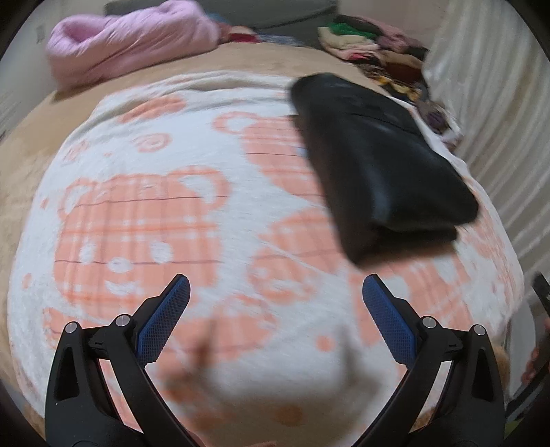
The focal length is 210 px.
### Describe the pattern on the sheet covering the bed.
Pale orange checked shapes and dots on white

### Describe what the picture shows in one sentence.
A two-fingered black gripper with blue pads faces a bed covered with an orange-and-white patterned sheet, on which a folded, shiny black item lies, with a pink bundle and a pile of clothes further back.

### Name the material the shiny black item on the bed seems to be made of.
Leather or a leather-like material

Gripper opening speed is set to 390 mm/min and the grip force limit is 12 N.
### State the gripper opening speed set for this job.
The gripper opening speed is set to 390 mm/min.

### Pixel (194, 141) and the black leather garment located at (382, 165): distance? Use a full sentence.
The 3D distance between pixel (194, 141) and the black leather garment located at (382, 165) comes to 237 mm.

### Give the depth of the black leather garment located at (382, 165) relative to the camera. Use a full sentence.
The camera depth at the black leather garment located at (382, 165) is 177 mm.

